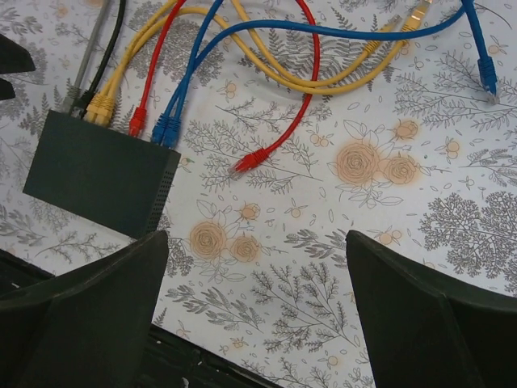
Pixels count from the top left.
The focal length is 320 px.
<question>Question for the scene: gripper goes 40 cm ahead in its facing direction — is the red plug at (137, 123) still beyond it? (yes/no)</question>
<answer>No.</answer>
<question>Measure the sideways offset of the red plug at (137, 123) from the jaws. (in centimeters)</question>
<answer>Left 13.0 cm.</answer>
